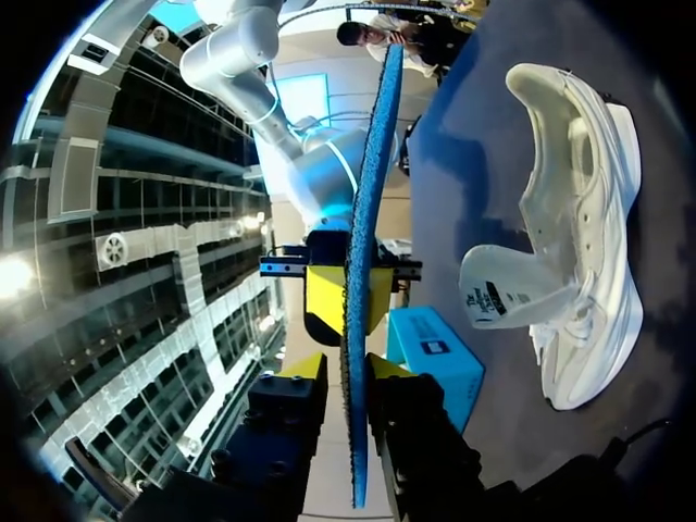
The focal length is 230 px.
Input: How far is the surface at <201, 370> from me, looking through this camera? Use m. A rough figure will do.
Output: ~4.3 m
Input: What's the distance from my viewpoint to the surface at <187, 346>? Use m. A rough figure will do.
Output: ~3.8 m
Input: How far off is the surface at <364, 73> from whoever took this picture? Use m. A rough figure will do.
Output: ~1.5 m
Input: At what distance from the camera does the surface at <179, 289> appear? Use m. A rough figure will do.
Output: ~4.0 m
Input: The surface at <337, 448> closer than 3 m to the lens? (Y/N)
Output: Y
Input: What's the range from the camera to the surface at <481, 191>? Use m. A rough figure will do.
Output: ~0.4 m
